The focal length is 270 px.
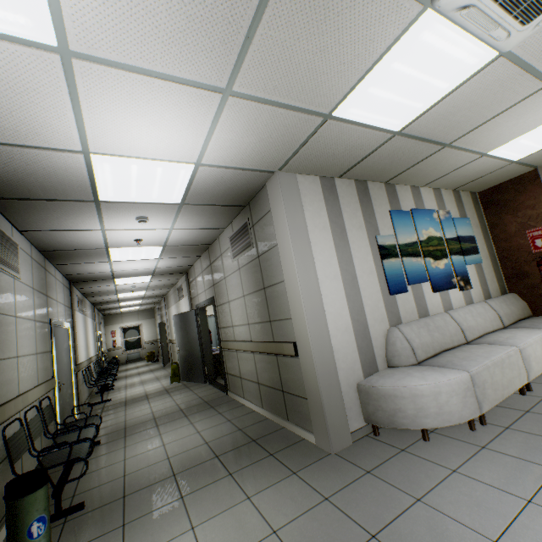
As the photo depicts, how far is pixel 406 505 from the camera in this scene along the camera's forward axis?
2.04m

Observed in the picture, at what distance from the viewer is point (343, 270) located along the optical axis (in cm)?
357

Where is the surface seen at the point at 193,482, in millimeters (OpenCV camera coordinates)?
(-816, 2226, 2855)

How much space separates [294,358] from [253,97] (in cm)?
285

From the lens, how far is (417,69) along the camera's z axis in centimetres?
219

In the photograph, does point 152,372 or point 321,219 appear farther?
point 152,372

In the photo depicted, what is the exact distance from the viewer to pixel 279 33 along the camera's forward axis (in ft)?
5.58

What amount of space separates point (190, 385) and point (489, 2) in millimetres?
8456

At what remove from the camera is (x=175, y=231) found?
4.81 metres

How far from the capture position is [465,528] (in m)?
1.76

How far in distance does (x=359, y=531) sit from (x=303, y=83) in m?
3.31

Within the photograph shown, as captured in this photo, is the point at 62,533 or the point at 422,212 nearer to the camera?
the point at 62,533

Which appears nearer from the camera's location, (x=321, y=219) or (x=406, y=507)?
(x=406, y=507)

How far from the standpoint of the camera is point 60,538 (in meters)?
2.38

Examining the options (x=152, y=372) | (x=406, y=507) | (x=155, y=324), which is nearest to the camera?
(x=406, y=507)

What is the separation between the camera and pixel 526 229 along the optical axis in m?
5.19

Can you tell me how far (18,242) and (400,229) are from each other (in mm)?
5475

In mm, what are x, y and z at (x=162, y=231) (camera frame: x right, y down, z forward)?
(-1885, -682, 4695)

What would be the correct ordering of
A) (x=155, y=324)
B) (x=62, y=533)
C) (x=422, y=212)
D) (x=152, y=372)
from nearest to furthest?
(x=62, y=533)
(x=422, y=212)
(x=152, y=372)
(x=155, y=324)

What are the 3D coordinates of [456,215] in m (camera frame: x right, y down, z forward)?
(3.59, -1.07, 5.23)

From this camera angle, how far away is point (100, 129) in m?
2.20

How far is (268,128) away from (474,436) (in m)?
3.68

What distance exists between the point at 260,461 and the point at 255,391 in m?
1.62
